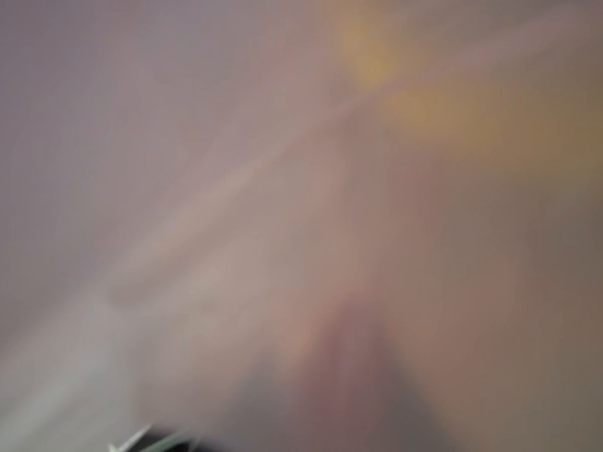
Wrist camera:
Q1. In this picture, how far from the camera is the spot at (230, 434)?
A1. 0.061 m

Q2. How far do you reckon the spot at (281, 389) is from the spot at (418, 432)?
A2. 0.060 m

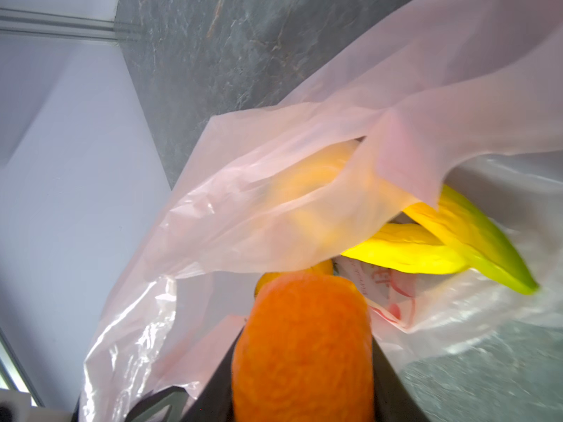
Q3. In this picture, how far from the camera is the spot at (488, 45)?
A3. 0.111 m

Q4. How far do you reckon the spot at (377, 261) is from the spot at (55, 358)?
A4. 0.760 m

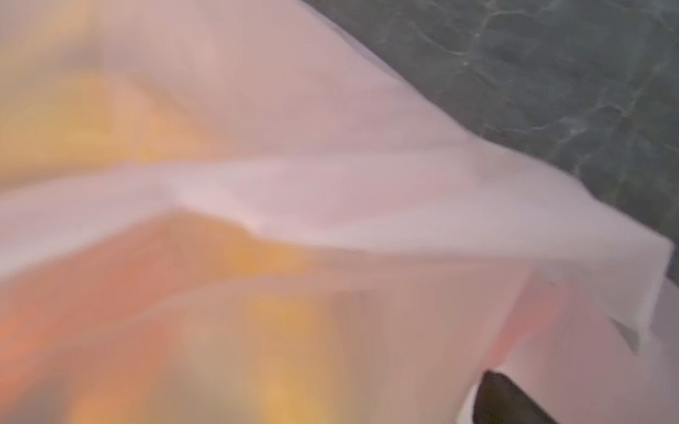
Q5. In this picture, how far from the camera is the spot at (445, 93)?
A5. 0.140 m

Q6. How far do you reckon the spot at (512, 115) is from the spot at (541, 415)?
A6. 0.079 m

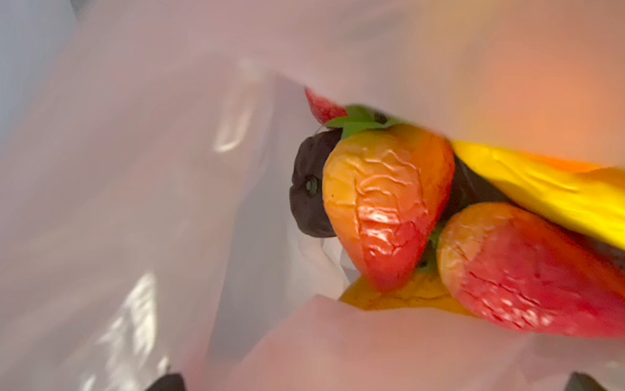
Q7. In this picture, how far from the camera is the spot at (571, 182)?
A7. 0.132 m

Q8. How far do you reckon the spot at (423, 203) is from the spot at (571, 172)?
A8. 0.052 m

